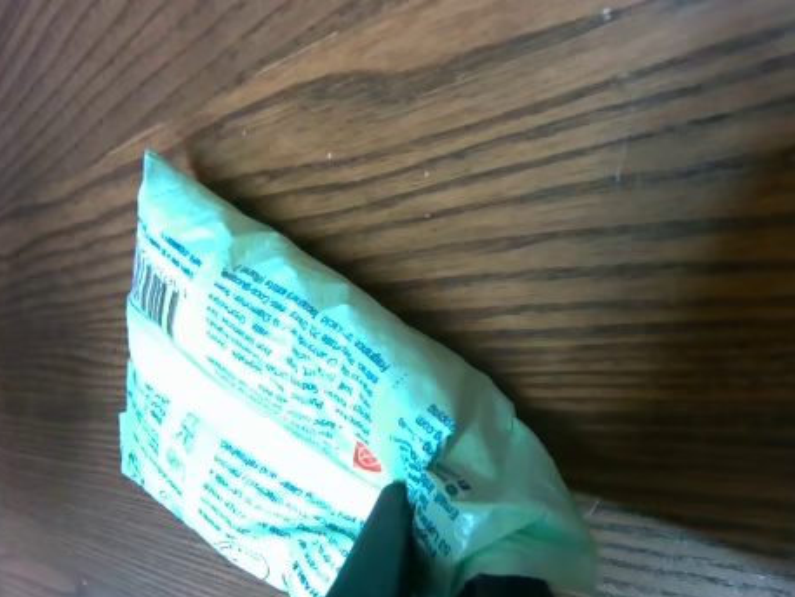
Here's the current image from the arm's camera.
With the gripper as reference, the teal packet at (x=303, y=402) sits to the left.
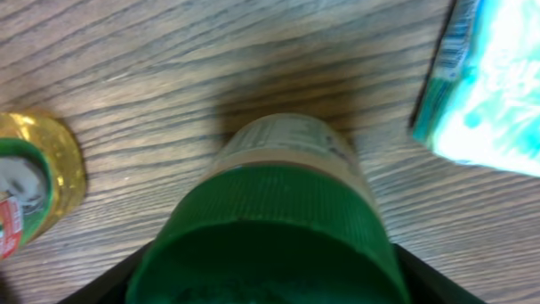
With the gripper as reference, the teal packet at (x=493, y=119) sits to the right.
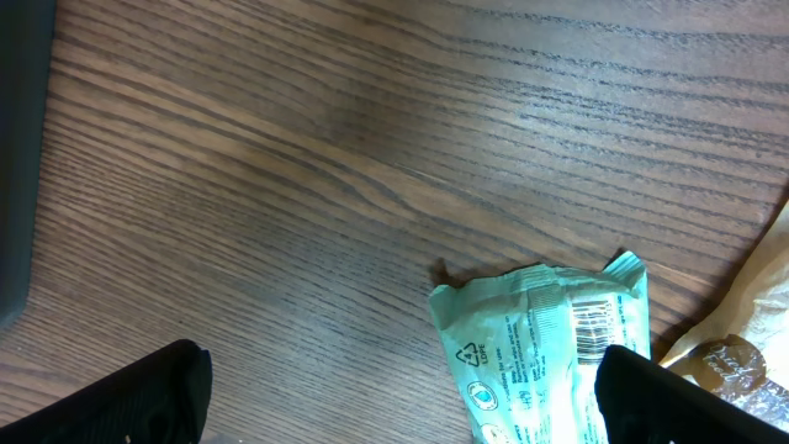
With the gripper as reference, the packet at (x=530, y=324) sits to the right.
